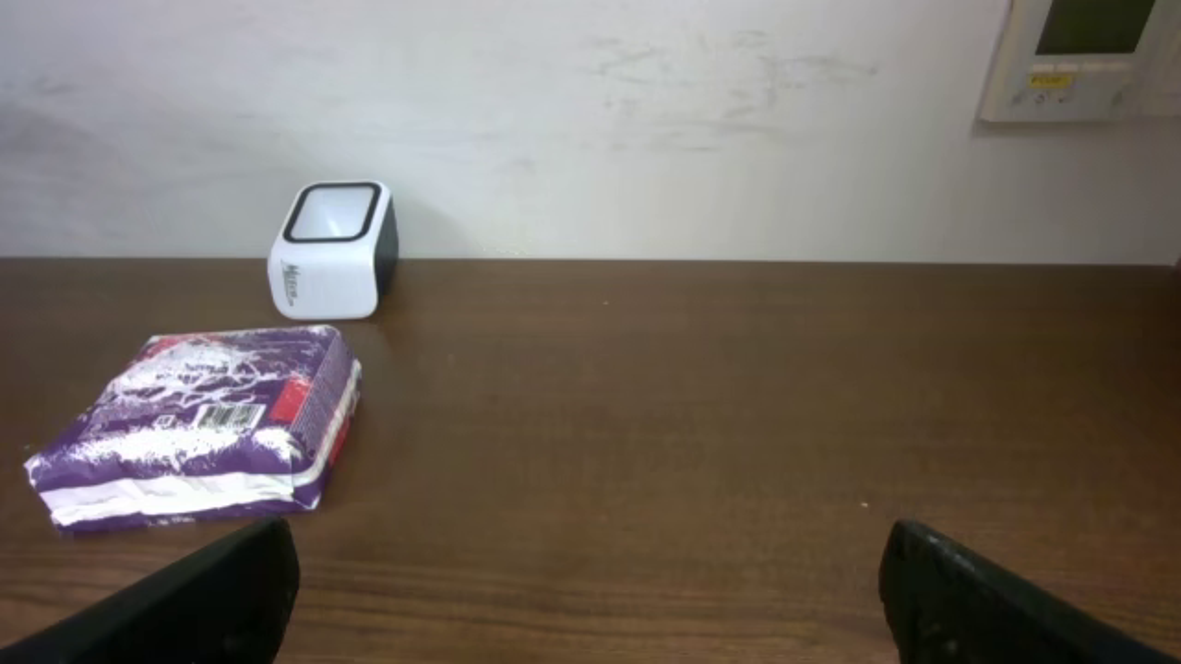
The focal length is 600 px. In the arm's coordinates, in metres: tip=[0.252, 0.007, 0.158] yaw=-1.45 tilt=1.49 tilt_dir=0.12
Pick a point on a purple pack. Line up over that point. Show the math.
Purple pack: at (207, 439)
Spot straight below the gripper: below the picture
Offset right in the picture ~ -0.193 m
Offset up in the picture ~ 0.168 m
Picture right, in the arm's axes = (cos(yaw), sin(yaw)) = (cos(-1.45), sin(-1.45)) = (0.121, -0.993)
Picture up, in the arm's axes = (-sin(yaw), cos(yaw)) = (0.993, 0.121)
Move = offset right * picture right + offset up * picture up = -0.193 * (0.121, -0.993) + 0.168 * (0.993, 0.121) = (0.143, 0.212) m
Target = tip + move = (0.252, 0.007) + (0.143, 0.212) = (0.395, 0.219) m
Distance to move = sqrt(0.143**2 + 0.212**2) = 0.256 m
Lined up before the move (within 0.02 m)? 0.256 >= 0.02, so no
